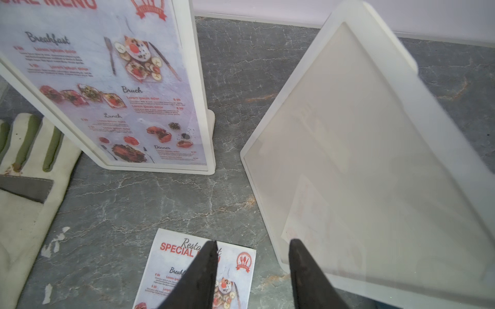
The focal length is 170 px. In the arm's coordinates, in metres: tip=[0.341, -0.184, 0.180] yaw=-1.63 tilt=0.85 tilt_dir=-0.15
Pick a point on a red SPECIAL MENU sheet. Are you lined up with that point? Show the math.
Red SPECIAL MENU sheet: pixel (107, 79)
Spot straight below the gripper: (237, 235)
Error right in the picture ≈ -0.120 m
Error up in the picture ≈ 0.121 m
Picture right, in the arm's axes = (cos(yaw), sin(yaw)) = (cos(-1.63), sin(-1.63)) = (-0.059, -0.998)
Picture up, in the arm's axes = (-sin(yaw), cos(yaw)) = (0.998, -0.059)
Move = error right · picture right + error up · picture up = -0.120 · (-0.059, -0.998) + 0.121 · (0.998, -0.059) = (0.128, 0.113) m
Goal = tip + move = (0.341, -0.184) + (0.128, 0.113) = (0.469, -0.071) m
Length of the move = √(0.128² + 0.113²) = 0.171 m
Lined up (within 0.02 m)? 0.171 ≥ 0.02, so no
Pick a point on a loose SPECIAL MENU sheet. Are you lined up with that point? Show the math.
Loose SPECIAL MENU sheet: pixel (166, 279)
Spot straight below the gripper: (237, 235)
Error right in the picture ≈ -0.091 m
Error up in the picture ≈ -0.048 m
Picture right, in the arm's axes = (cos(yaw), sin(yaw)) = (cos(-1.63), sin(-1.63)) = (-0.059, -0.998)
Picture up, in the arm's axes = (-sin(yaw), cos(yaw)) = (0.998, -0.059)
Move = error right · picture right + error up · picture up = -0.091 · (-0.059, -0.998) + (-0.048) · (0.998, -0.059) = (-0.043, 0.094) m
Goal = tip + move = (0.341, -0.184) + (-0.043, 0.094) = (0.298, -0.090) m
Length of the move = √((-0.043)² + 0.094²) = 0.103 m
Lined up (within 0.02 m)? 0.103 ≥ 0.02, so no
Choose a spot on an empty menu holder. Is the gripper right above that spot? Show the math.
Empty menu holder: pixel (361, 160)
Spot straight below the gripper: (237, 235)
Error right in the picture ≈ 0.072 m
Error up in the picture ≈ 0.049 m
Picture right, in the arm's axes = (cos(yaw), sin(yaw)) = (cos(-1.63), sin(-1.63)) = (-0.059, -0.998)
Picture up, in the arm's axes = (-sin(yaw), cos(yaw)) = (0.998, -0.059)
Move = error right · picture right + error up · picture up = 0.072 · (-0.059, -0.998) + 0.049 · (0.998, -0.059) = (0.045, -0.075) m
Goal = tip + move = (0.341, -0.184) + (0.045, -0.075) = (0.386, -0.259) m
Length of the move = √(0.045² + (-0.075)²) = 0.087 m
Lined up (within 0.02 m)? 0.087 ≥ 0.02, so no
